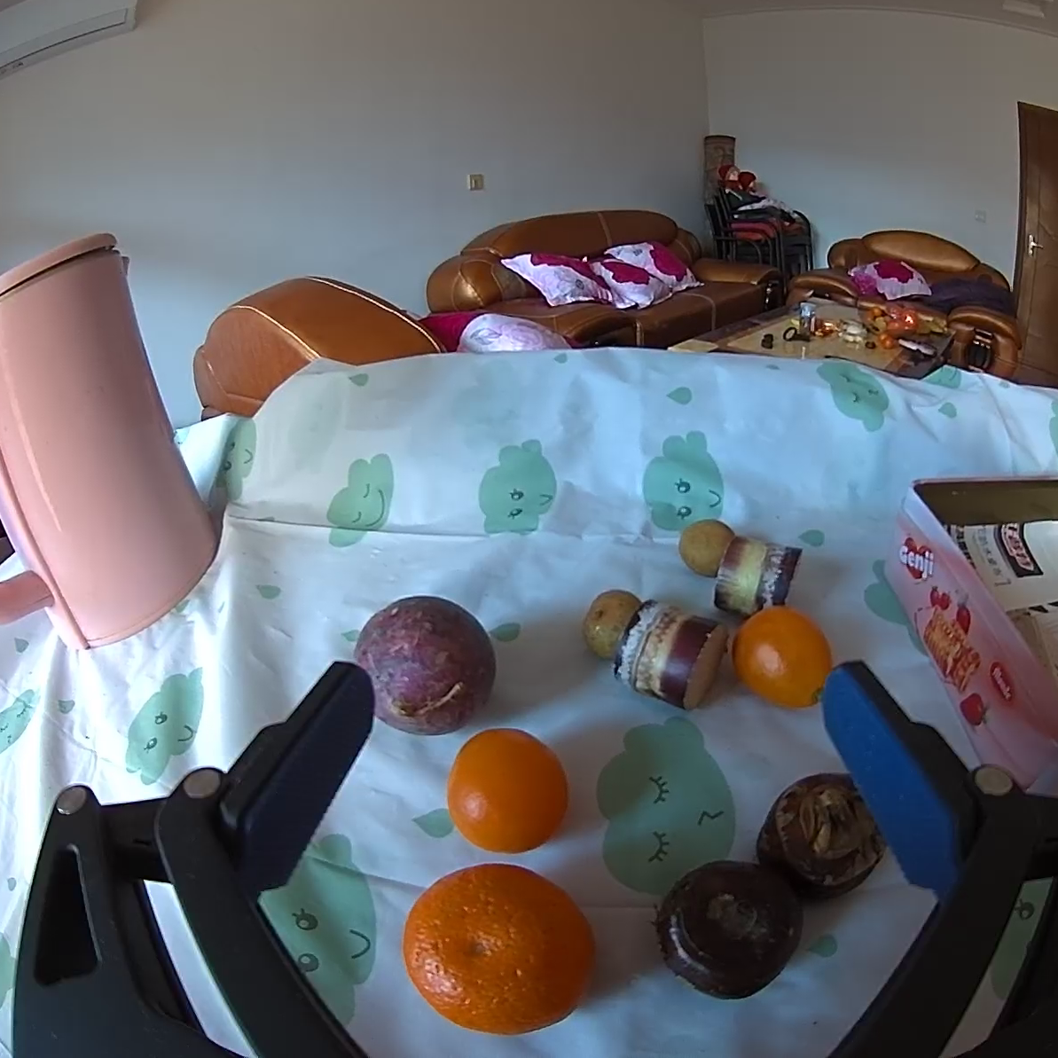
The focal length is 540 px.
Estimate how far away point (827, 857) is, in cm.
11.4
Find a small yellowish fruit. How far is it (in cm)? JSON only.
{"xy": [607, 622], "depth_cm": 20.1}
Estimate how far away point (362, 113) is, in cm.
179.0
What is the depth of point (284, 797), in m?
0.064
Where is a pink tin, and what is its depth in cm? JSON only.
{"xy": [1047, 615], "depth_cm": 19.6}
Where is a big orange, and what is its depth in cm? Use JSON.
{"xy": [496, 948], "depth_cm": 9.0}
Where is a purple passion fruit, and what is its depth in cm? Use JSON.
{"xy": [425, 664], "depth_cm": 15.9}
